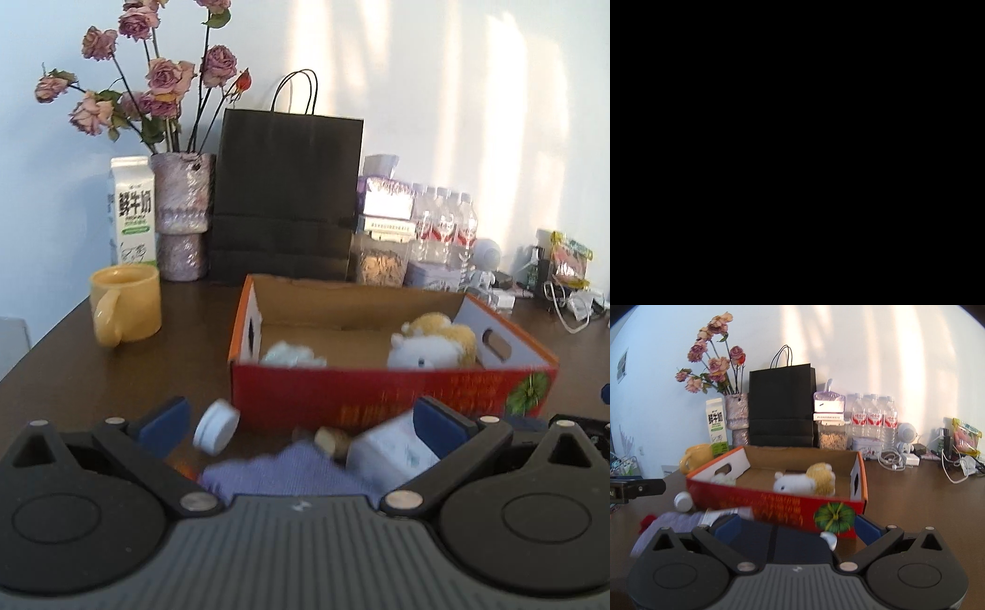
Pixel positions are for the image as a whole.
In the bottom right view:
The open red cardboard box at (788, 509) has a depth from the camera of 246 mm.
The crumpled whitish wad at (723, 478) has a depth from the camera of 335 mm.
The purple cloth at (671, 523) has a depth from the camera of 243 mm.
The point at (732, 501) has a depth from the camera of 274 mm.
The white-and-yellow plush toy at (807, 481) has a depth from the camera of 315 mm.
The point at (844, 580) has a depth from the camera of 48 mm.
